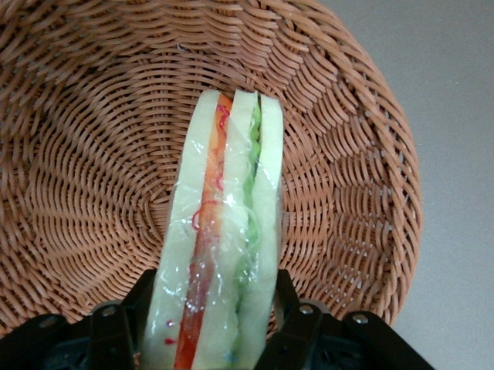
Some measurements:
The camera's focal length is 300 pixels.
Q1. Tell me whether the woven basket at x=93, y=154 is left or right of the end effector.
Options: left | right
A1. left

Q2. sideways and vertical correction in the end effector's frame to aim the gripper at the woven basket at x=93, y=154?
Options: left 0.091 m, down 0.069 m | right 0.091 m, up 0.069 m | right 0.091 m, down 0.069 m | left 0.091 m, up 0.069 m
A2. left 0.091 m, up 0.069 m

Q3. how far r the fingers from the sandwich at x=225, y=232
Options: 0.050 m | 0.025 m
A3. 0.050 m

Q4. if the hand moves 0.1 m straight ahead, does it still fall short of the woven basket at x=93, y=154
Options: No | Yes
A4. No

